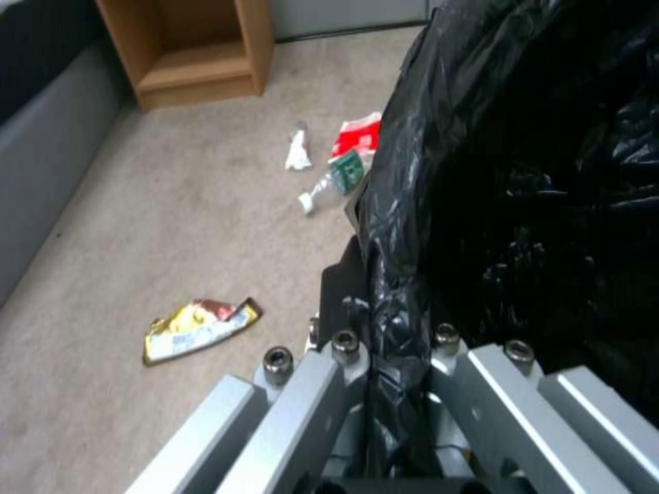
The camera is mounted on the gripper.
the point at [131, 287] distance from lens (meters):
0.688
lens-to-point at [144, 40] distance (meters):
1.079
depth to the point at [355, 175] (meters):
0.734
sensor-to-point at [221, 240] distance (meters):
0.729
camera range to the point at [173, 156] (meters):
0.939
the point at [46, 234] depth (from camera) (meters):
0.804
estimated 3D distance, the point at [72, 93] to the point at [173, 156] (meters):
0.275
